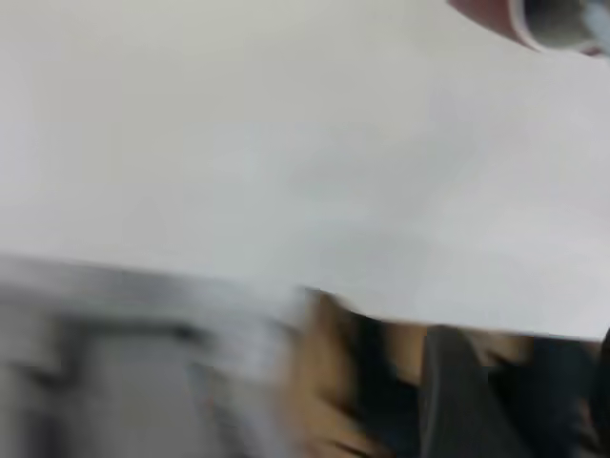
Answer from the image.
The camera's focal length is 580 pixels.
[request] Does the point at column 484, row 204 appear deeper in the image than the point at column 9, row 131?
a. No
b. Yes
[reply] b.
[request] Compute the depth of the point at column 595, row 330 in camera coordinates.
a. 129 cm
b. 72 cm
[reply] b.
[request] Say the depth of the point at column 132, row 173.
a. 35 cm
b. 16 cm
[reply] a.
[request] Between the point at column 140, row 73 and the point at column 484, row 204, how far is it?
a. 10 cm
b. 6 cm
c. 18 cm
d. 31 cm
[reply] d.
[request] i need the depth for the point at column 542, row 73
a. 29 cm
b. 42 cm
c. 60 cm
d. 21 cm
[reply] b.
[request] Would you say the point at column 305, row 129 is behind the point at column 140, row 73, depth-wise, from the camera's view?
a. No
b. Yes
[reply] b.
[request] Not the pixel distance, the real one: how far is the point at column 305, row 129 from the point at column 542, row 73?
a. 52 cm
b. 18 cm
c. 31 cm
d. 89 cm
[reply] b.
